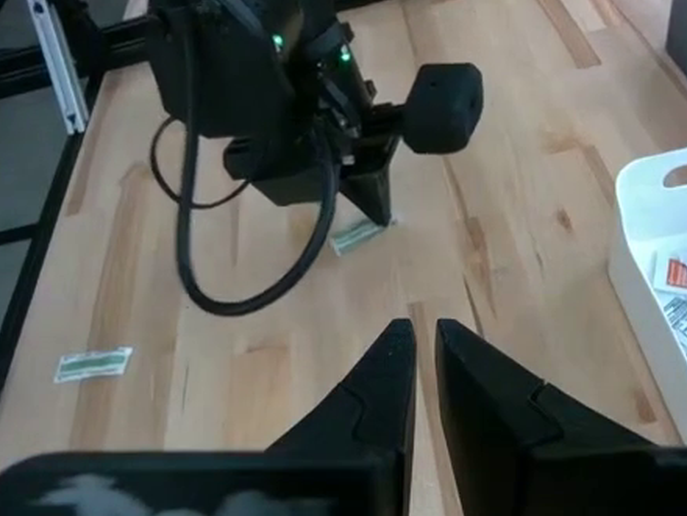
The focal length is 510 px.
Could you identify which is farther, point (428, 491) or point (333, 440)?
point (428, 491)

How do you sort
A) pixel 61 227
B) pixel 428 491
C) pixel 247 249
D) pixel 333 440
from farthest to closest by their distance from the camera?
pixel 61 227
pixel 247 249
pixel 428 491
pixel 333 440

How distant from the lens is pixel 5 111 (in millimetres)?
2472

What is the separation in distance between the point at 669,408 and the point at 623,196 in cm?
12.9

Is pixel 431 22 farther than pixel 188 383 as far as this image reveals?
Yes

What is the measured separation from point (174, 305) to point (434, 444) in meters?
0.232

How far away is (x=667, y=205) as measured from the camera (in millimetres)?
312

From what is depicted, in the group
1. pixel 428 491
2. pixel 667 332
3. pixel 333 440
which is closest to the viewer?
pixel 333 440

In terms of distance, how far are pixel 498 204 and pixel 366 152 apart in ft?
0.420

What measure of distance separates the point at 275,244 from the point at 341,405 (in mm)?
364

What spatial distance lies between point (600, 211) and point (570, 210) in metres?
0.021

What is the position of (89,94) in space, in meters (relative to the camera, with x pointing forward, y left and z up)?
(0.638, 0.304, 0.197)

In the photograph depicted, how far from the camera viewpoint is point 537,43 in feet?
1.622

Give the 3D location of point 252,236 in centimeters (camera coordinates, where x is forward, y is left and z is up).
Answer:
(43.8, 7.6, 1.8)

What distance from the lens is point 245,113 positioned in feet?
0.806

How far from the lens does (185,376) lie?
379 mm

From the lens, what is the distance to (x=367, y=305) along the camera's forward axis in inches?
14.70

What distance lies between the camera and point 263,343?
1.239 feet

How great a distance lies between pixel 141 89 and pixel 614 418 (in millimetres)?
593

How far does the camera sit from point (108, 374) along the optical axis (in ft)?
1.295

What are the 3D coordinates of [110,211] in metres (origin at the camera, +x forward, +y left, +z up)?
(0.502, 0.220, 0.044)

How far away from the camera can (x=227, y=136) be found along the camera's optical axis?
259mm

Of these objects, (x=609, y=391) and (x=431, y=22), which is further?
(x=431, y=22)
